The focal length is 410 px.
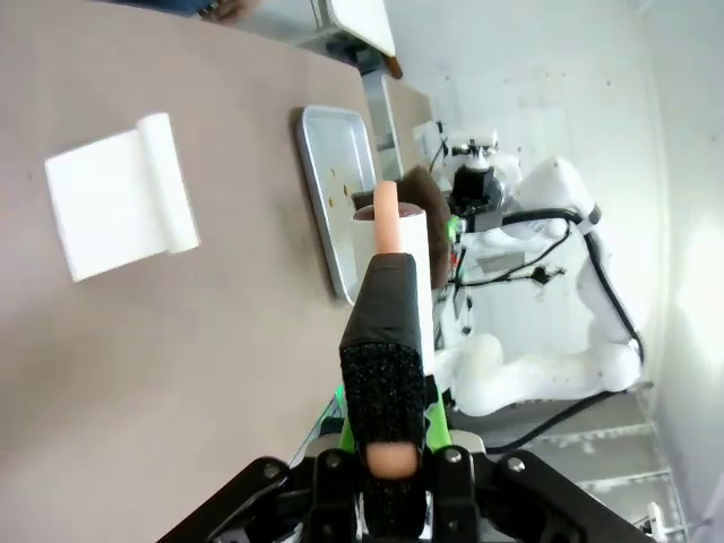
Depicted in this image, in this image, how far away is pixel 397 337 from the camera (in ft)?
0.297

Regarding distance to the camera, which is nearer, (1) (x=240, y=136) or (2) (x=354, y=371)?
(2) (x=354, y=371)

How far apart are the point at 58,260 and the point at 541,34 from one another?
3824mm

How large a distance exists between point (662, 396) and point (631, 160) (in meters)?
2.201

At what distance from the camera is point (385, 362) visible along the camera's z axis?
0.292 ft

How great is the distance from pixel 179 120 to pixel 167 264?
160 millimetres

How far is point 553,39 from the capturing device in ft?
9.443

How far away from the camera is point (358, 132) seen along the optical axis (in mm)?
873

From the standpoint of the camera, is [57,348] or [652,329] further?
[652,329]

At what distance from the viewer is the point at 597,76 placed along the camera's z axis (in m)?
2.838

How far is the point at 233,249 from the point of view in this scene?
479 millimetres

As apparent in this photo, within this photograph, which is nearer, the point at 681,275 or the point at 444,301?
the point at 444,301

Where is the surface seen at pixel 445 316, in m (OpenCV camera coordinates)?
(0.467, 0.216, 2.277)

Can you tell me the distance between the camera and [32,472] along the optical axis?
20.9 centimetres

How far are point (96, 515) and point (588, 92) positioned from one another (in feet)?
12.757

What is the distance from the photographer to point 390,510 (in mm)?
97

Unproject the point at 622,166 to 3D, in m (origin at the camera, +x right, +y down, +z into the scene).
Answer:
(2.274, -0.967, 3.001)
